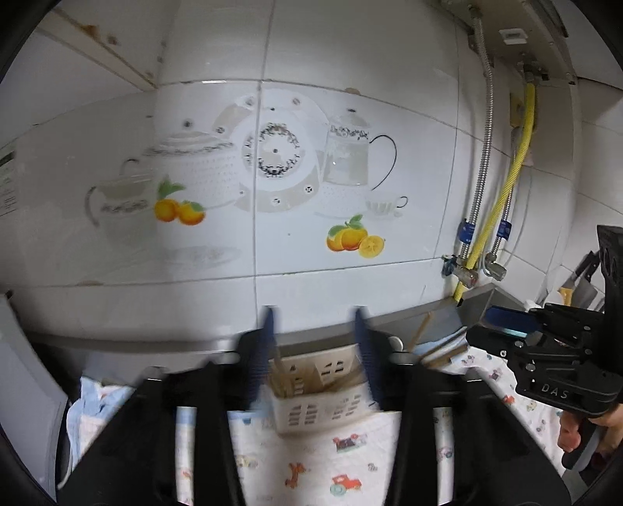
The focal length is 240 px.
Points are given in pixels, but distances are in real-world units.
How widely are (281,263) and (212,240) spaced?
99mm

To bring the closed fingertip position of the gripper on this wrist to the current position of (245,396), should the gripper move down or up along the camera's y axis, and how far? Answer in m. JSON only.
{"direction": "down", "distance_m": 0.017}

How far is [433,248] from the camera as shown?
16.51 inches

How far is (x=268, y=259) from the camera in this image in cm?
31.8

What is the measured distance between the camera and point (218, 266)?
298 mm

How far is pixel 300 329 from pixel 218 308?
5.60 inches

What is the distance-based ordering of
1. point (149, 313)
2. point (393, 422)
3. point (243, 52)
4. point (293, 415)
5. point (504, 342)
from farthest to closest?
point (393, 422)
point (149, 313)
point (293, 415)
point (243, 52)
point (504, 342)

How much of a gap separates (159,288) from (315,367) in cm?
24.5

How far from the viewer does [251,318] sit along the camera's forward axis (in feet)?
1.141

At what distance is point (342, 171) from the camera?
302mm

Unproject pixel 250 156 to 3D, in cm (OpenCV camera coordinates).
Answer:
(-7.4, -11.1, 25.8)

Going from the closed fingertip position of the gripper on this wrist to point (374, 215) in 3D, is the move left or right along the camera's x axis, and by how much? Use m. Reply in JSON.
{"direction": "right", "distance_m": 0.090}

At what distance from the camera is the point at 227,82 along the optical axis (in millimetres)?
211

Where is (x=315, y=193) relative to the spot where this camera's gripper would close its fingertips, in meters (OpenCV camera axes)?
(0.002, -0.110, 0.172)

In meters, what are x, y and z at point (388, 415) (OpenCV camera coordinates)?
(0.131, 0.288, 0.335)

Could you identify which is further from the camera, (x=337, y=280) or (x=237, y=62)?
(x=337, y=280)

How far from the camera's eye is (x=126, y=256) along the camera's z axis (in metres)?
0.246

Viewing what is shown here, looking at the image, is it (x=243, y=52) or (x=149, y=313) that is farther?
(x=149, y=313)

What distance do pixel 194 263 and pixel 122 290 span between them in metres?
0.127

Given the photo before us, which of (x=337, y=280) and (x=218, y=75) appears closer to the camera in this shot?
(x=218, y=75)

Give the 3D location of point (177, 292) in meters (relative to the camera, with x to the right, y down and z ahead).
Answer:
(-0.189, 0.056, 0.292)

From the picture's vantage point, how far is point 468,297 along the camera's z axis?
20.12 inches

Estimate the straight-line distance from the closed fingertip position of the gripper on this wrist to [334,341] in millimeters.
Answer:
280

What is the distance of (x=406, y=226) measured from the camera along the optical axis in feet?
1.228

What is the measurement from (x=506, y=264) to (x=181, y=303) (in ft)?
2.549

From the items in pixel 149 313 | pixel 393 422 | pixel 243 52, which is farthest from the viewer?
pixel 393 422

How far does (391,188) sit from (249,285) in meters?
0.249
